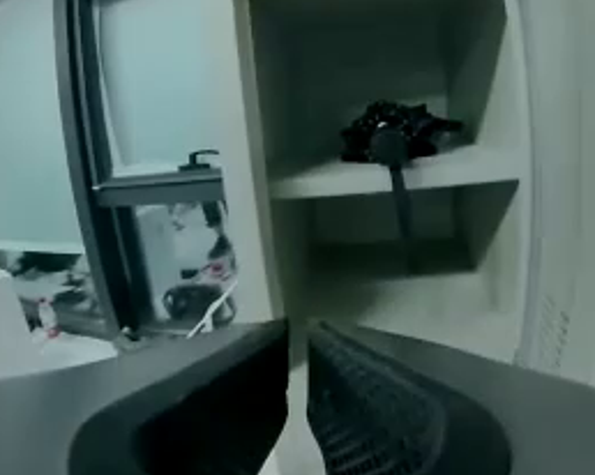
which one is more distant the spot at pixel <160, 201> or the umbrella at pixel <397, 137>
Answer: The spot at pixel <160, 201>
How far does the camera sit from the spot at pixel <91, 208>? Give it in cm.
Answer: 121.2 centimeters
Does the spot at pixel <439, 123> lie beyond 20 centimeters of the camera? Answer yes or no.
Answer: Yes
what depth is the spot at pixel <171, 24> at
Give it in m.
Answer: 0.990 meters
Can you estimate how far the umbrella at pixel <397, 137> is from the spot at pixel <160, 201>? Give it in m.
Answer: 1.056 meters
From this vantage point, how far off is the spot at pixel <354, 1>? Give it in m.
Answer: 0.398 meters
